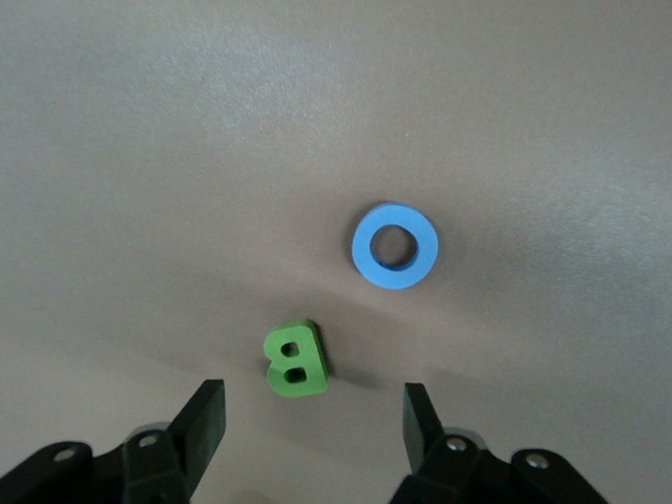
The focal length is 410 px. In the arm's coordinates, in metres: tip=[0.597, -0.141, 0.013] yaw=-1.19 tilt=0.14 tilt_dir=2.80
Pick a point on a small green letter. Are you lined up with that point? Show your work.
Small green letter: at (297, 372)
Spot straight below the gripper: (317, 396)
Error right in the image ~ -0.009 m
Error up in the image ~ 0.007 m
Image right, in the arm's axes = (cos(yaw), sin(yaw)) = (cos(-1.19), sin(-1.19)) = (0.372, -0.928)
Image up, in the arm's axes = (-sin(yaw), cos(yaw)) = (0.928, 0.372)
Move = error right * image right + error up * image up = -0.009 * (0.372, -0.928) + 0.007 * (0.928, 0.372) = (0.003, 0.011) m
New position = tip + move = (0.597, -0.141) + (0.003, 0.011) = (0.600, -0.130) m
Length of the move = sqrt(0.003**2 + 0.011**2) = 0.011 m
Lined up (within 0.02 m)? 0.011 < 0.02, so yes
